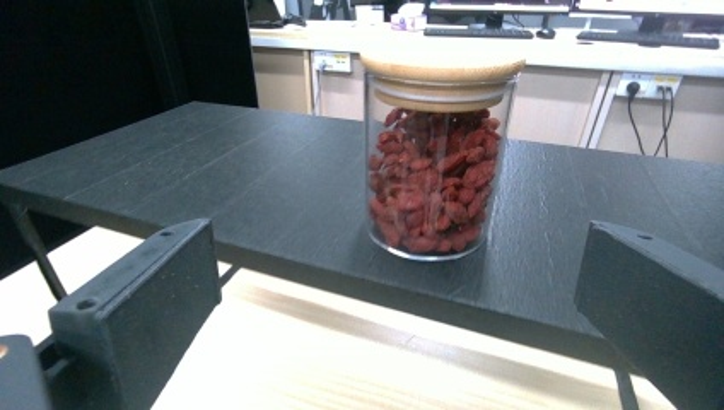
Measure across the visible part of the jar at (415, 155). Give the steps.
Physical size ≈ 6.1 cm
Opposite edges: (366, 157), (503, 154)
Size in the image = √((503 − 366)² + (157 − 154)²) = 137 px
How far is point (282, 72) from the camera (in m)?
1.879
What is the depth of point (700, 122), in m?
1.402
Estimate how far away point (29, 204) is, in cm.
23.0
